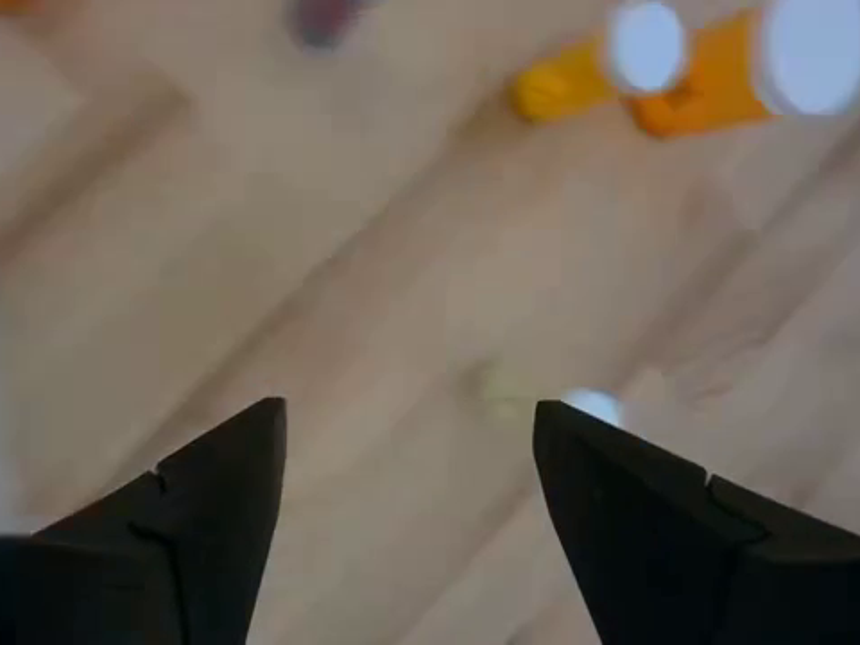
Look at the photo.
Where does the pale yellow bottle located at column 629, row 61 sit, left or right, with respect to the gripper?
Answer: right
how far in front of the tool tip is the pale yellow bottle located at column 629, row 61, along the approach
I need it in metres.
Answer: around 0.102 metres
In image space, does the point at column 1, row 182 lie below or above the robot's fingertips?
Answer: above
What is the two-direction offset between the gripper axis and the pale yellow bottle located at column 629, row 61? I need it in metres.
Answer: right 0.073 metres, up 0.072 metres
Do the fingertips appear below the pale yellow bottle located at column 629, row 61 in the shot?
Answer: yes
